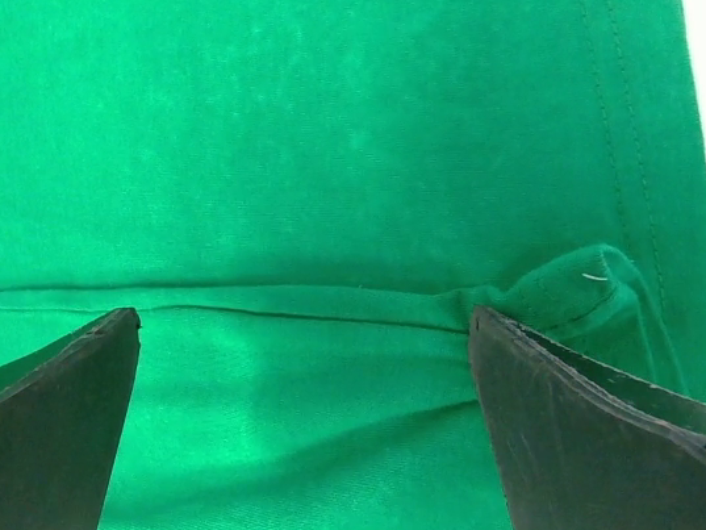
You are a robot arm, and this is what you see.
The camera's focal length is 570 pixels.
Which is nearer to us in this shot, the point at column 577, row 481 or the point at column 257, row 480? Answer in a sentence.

The point at column 577, row 481 is closer.

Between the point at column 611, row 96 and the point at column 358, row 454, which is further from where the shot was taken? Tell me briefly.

Probably the point at column 358, row 454.

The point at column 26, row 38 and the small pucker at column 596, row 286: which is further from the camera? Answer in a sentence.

The point at column 26, row 38 is the more distant one.

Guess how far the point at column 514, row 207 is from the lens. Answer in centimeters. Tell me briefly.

Maybe 16.0 centimetres.

